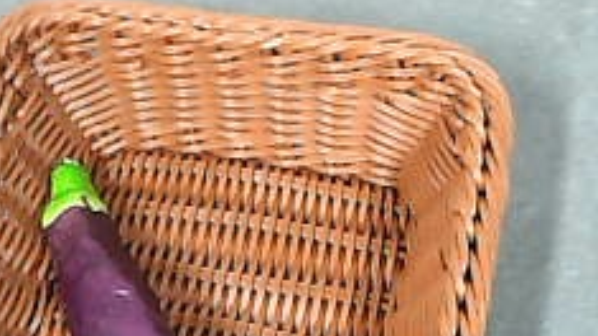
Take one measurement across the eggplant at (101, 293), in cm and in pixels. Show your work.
True size ≈ 2.7 cm
Opposite edges: (67, 310), (138, 276)
Apparent size = √((138 - 67)² + (310 - 276)²) = 79 px
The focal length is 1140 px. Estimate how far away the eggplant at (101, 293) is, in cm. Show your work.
Depth = focal length · true size / apparent size = 1140 · 2.7 / 79 = 39.0 cm
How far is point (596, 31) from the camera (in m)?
0.46
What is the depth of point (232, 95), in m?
0.42
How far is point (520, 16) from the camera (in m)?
0.47
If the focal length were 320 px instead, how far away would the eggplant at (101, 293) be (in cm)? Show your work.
Depth = focal length · true size / apparent size = 320 · 2.7 / 79 = 10.9 cm
